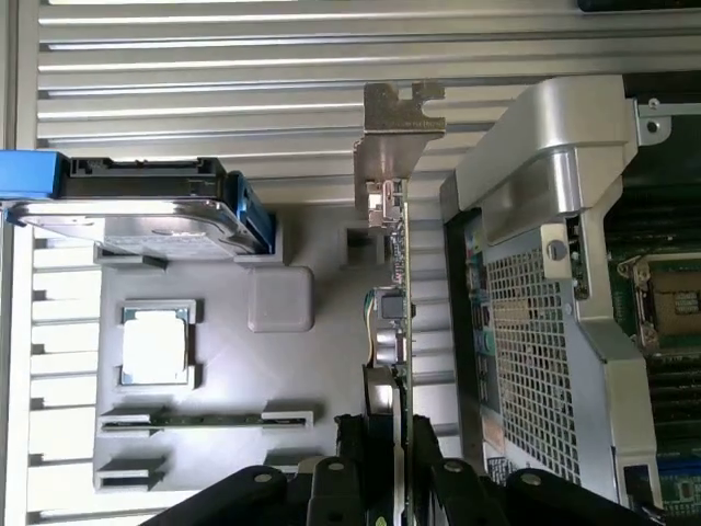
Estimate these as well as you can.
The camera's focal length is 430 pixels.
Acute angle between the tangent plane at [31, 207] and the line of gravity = 19°
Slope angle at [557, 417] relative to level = 90°
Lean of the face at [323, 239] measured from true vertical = 88°
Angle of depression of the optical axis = 82°
